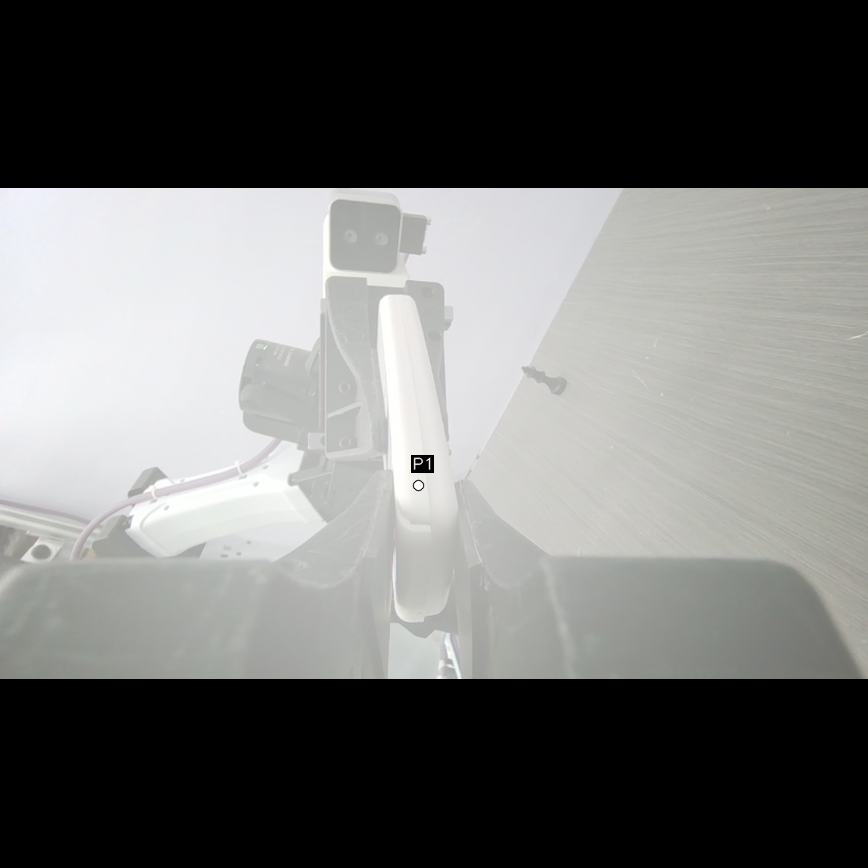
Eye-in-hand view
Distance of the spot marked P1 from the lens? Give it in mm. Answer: about 118 millimeters
